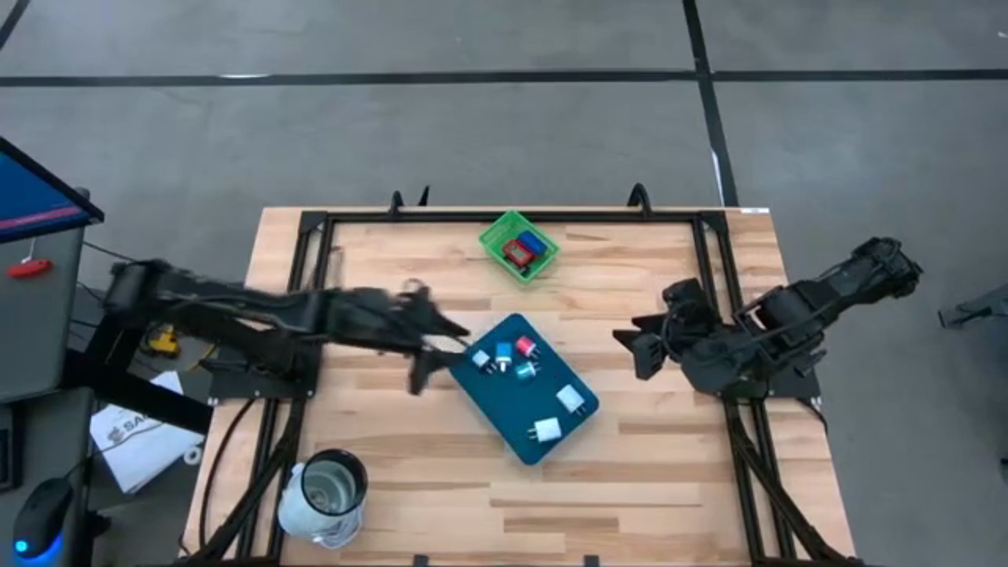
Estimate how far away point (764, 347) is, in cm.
58.1
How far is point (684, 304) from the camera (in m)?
0.63
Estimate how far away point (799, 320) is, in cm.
56.8
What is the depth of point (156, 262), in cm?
70.4
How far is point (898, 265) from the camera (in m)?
0.63
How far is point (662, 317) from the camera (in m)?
0.75
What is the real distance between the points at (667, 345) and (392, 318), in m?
0.40
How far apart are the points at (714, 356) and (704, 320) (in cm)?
11.1
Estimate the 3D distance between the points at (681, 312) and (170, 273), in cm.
68.0
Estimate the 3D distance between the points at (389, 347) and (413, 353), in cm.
3.9
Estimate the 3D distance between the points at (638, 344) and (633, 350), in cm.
1.2
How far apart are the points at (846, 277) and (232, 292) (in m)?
0.80
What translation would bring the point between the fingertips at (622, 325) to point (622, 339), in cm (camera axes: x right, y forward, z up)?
-0.8, -3.6, -1.8
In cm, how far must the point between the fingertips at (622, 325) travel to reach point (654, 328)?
4.7
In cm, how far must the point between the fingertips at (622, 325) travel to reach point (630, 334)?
5.8
